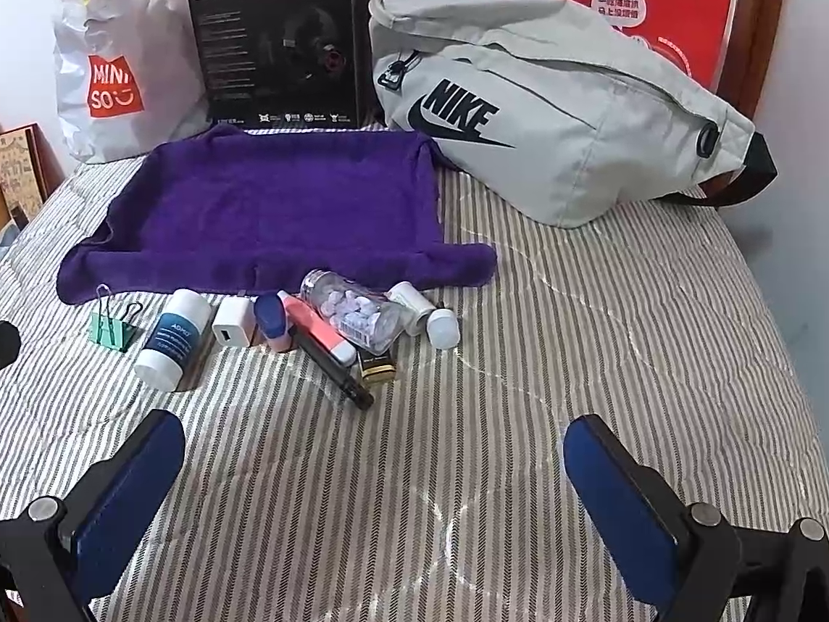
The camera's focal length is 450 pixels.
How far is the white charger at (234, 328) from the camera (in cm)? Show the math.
Physical span ≈ 3.9 cm
Edges: (234, 296), (234, 347)
Span in pixels = 347 - 296 = 51 px
Depth = focal length * physical span / span in pixels = 450 * 3.9 / 51 = 34.4 cm
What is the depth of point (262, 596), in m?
0.205
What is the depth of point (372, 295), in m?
0.317
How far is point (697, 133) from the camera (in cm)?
30.7
